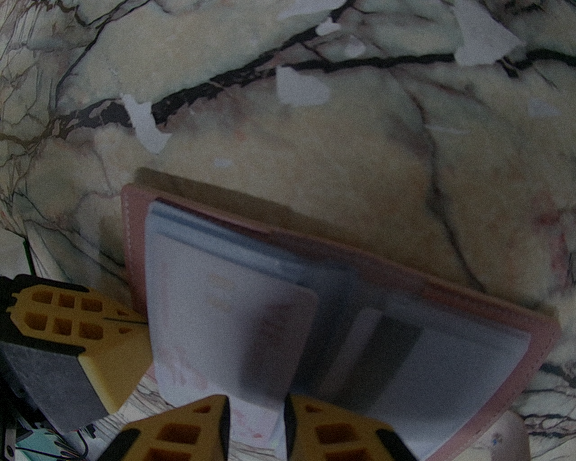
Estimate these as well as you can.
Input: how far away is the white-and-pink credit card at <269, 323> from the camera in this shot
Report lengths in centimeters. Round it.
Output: 8 centimetres.
